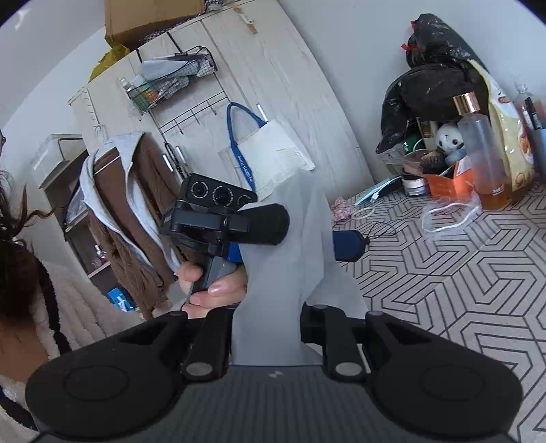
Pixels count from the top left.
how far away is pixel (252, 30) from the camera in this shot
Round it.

36 inches.

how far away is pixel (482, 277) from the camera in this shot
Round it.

8 inches.

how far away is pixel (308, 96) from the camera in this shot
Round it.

40 inches.

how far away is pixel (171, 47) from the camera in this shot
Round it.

34 inches.

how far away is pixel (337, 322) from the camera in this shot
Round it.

3 inches.

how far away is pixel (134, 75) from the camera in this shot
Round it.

34 inches.

